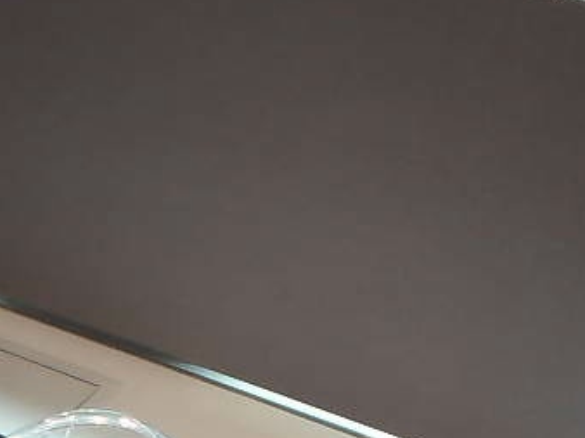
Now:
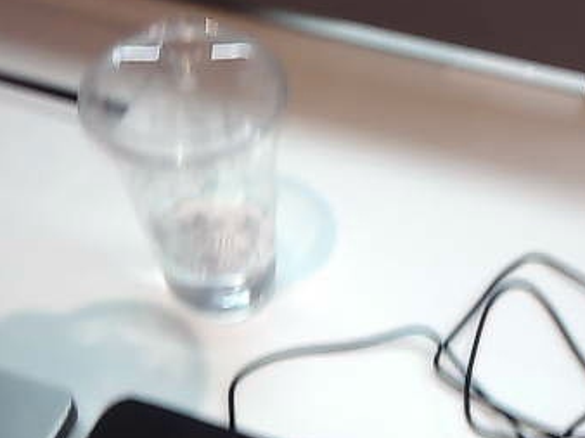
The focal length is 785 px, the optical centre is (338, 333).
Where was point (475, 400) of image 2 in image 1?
out of view
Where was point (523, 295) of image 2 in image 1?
out of view
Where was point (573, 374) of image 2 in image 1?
out of view
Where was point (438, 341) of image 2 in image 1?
out of view
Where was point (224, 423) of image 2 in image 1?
out of view
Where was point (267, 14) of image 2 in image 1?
[190, 368]
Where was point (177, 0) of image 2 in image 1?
[104, 345]
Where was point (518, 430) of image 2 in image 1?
out of view
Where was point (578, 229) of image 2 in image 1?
out of view
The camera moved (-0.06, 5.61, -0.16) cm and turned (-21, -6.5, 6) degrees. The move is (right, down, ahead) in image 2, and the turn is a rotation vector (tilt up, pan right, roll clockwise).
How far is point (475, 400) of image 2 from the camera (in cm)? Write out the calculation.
Same point in image 1: out of view, so can't triangulate
Depth ≈ 43.0 cm
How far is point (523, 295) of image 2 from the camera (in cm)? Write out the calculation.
Same point in image 1: out of view, so can't triangulate
Depth ≈ 47.2 cm
